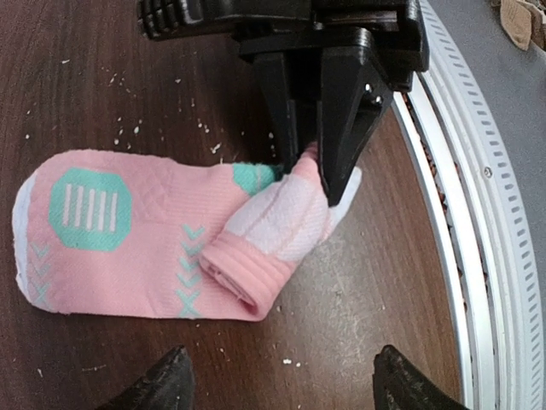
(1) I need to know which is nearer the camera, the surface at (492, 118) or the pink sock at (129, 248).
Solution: pink sock at (129, 248)
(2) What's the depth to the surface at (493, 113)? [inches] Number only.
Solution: 9.1
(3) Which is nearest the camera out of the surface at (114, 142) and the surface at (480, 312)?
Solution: surface at (114, 142)
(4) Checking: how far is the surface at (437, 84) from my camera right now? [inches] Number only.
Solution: 8.7
